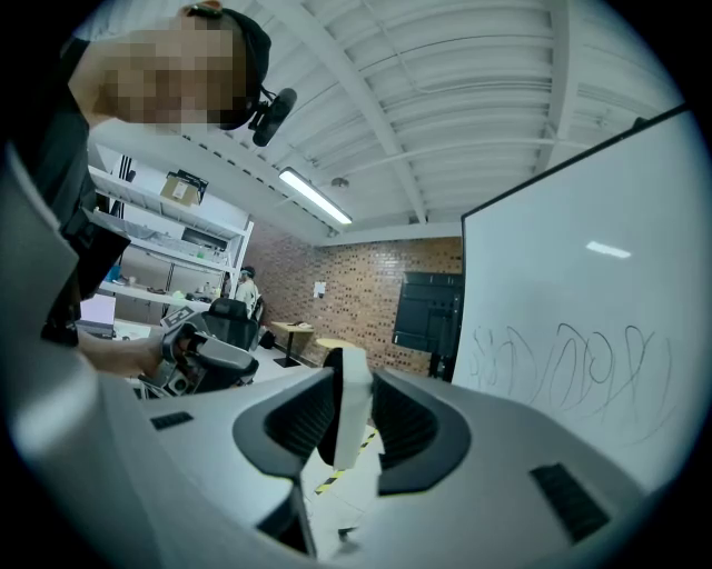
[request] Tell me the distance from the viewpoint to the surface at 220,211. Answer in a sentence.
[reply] From where the picture was taken, the surface at 220,211 is about 12.9 feet away.
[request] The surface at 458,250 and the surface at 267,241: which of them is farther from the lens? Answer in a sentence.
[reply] Between the surface at 267,241 and the surface at 458,250, the one that lies farther from the camera is the surface at 267,241.
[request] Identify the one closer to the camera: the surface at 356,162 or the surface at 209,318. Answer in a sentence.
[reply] Between the surface at 356,162 and the surface at 209,318, the one more in the foreground is the surface at 209,318.
